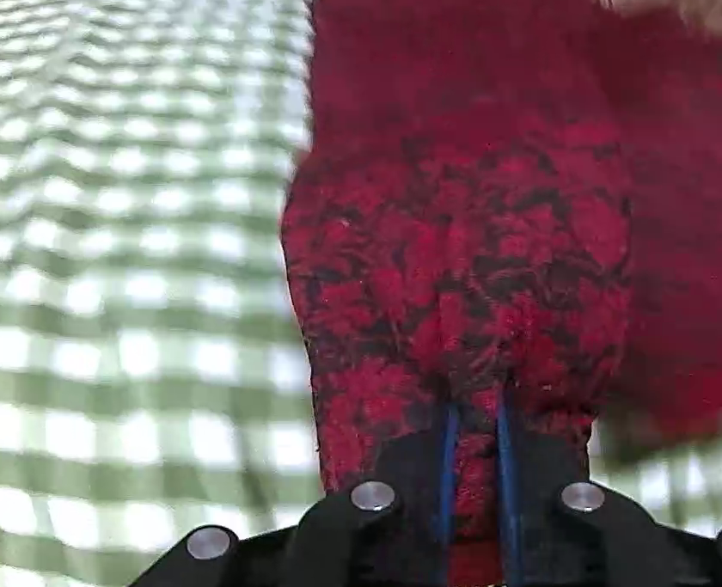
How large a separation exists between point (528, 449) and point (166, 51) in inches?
14.21

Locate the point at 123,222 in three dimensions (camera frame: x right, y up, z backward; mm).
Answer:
(-114, 31, -231)

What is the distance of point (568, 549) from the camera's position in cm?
6.7

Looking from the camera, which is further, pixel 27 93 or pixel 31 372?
pixel 27 93

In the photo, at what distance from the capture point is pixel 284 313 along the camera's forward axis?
0.22m

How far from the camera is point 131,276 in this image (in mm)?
210

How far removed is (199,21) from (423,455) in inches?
15.53

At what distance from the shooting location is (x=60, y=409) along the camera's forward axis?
0.18 metres

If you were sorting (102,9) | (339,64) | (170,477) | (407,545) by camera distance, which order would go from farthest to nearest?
(102,9)
(339,64)
(170,477)
(407,545)

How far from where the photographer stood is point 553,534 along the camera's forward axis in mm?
71

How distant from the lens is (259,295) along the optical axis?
0.22 meters

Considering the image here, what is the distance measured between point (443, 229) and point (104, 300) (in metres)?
0.14

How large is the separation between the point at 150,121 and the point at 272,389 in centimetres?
18.6

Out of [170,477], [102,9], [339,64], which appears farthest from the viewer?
[102,9]

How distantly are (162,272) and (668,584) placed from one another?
21.0cm

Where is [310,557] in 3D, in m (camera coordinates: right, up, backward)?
(-0.008, -0.036, -0.067)

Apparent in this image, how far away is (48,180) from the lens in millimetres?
242

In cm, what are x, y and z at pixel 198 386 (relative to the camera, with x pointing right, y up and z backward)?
(-6.2, -3.4, -18.9)

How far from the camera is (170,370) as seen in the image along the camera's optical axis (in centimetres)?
18.9

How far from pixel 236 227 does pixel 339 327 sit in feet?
0.32

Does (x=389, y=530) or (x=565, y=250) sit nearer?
(x=389, y=530)

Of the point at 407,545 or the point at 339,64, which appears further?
the point at 339,64

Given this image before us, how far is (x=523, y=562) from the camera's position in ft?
0.22
